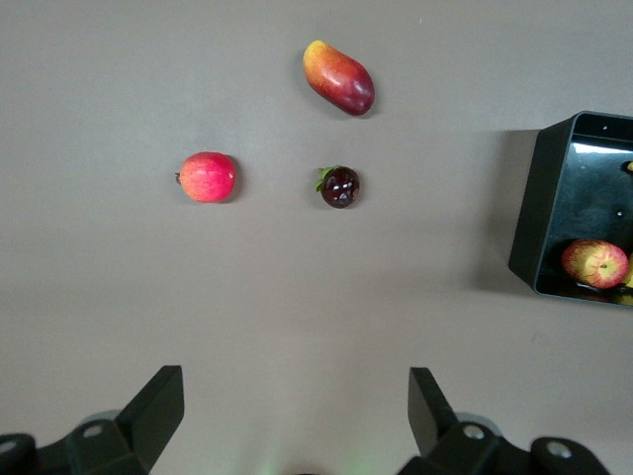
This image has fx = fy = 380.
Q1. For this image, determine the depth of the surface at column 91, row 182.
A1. 0.619m.

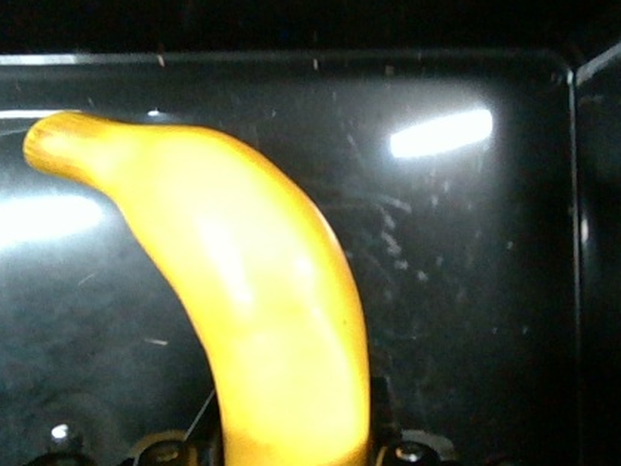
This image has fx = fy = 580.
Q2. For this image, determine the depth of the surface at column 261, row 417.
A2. 0.125m.

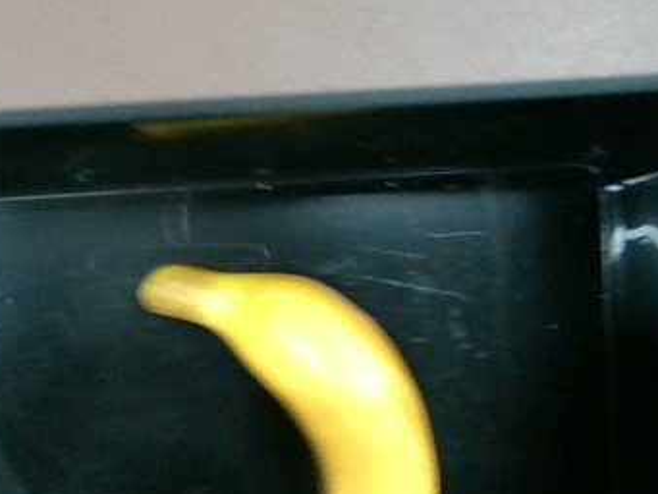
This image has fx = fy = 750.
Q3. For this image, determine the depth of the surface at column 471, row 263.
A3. 0.271m.

